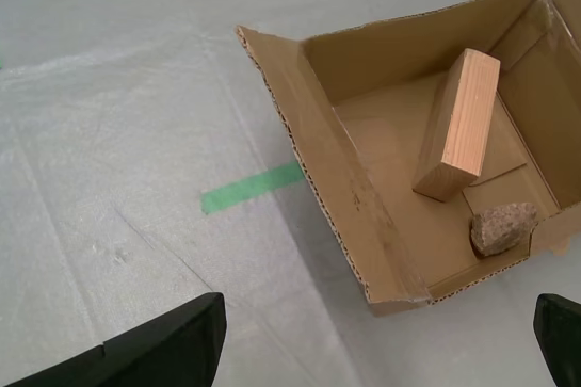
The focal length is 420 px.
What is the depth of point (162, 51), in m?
0.39
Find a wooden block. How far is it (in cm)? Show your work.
Position in the image: (455, 138)
Edge pixels: (440, 200), (479, 52)
Size in the image = √((479 − 440)² + (200 − 52)²) = 153 px
Physical size ≈ 13.9 cm
Depth = focal length × physical size ÷ size in the image = 420 × 13.9 ÷ 153 = 38.2 cm
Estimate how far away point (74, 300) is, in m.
0.31
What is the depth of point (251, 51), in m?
0.22
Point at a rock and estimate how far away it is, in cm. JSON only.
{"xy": [503, 227], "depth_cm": 38.5}
